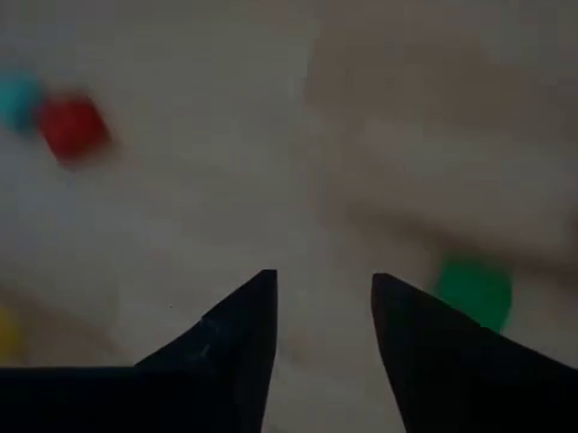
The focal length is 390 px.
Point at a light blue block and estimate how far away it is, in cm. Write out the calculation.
Location: (11, 90)
Edges: (2, 122), (18, 73)
Apparent size = sqrt((18 - 2)**2 + (122 - 73)**2) = 52 px
Real size ~ 3.5 cm
Depth = focal length * real size / apparent size = 390 * 3.5 / 52 = 26.2 cm
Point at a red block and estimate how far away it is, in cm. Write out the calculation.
Location: (72, 125)
Edges: (45, 138), (97, 112)
Apparent size = sqrt((97 - 45)**2 + (138 - 112)**2) = 58 px
Real size ~ 3.5 cm
Depth = focal length * real size / apparent size = 390 * 3.5 / 58 = 23.5 cm
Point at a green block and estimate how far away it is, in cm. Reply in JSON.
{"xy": [473, 288], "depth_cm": 17.8}
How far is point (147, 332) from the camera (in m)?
0.250
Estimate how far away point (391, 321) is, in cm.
8.9
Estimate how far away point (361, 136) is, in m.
0.202
